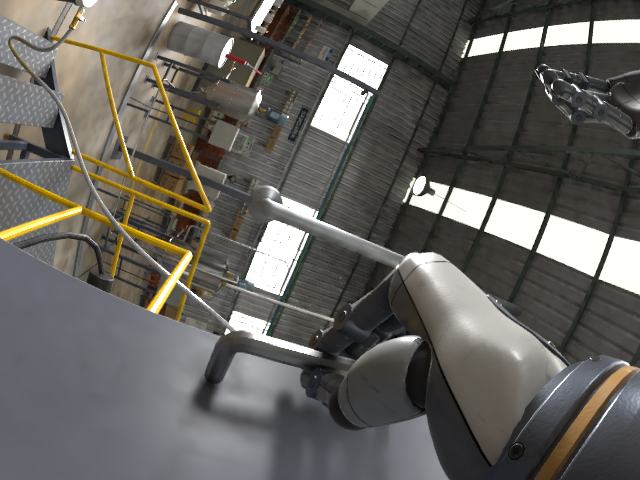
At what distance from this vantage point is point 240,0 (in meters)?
4.673

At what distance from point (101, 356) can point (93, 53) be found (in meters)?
2.797

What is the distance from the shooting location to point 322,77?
7.587 meters

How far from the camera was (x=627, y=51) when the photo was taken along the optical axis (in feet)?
11.420

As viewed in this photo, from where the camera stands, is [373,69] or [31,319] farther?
[373,69]

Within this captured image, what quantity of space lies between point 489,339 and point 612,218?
6.016 m

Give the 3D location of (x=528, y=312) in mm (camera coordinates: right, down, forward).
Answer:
(3702, 1287, 4768)

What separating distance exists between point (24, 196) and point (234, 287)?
2.813 meters

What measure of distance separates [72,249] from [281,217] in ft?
7.905

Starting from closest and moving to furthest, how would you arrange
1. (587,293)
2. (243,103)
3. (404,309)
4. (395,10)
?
(404,309) → (243,103) → (587,293) → (395,10)

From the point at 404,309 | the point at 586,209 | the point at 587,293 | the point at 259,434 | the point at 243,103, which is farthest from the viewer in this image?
the point at 586,209

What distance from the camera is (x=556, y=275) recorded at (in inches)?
175.54

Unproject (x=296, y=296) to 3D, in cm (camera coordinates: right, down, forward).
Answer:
(-65.8, 158.3, 887.9)

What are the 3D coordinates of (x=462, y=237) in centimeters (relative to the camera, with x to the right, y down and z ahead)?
(317.3, -5.6, 666.7)

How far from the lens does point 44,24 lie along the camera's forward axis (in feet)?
3.583

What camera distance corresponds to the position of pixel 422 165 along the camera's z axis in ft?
27.432

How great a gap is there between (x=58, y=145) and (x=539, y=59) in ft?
28.606

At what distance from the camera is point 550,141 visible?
16.770ft

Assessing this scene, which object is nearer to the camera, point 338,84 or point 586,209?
point 586,209

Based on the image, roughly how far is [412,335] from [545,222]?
20.494 ft

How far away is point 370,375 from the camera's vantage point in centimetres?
9.8

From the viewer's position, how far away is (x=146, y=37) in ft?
8.103

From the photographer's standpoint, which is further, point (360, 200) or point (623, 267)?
point (360, 200)
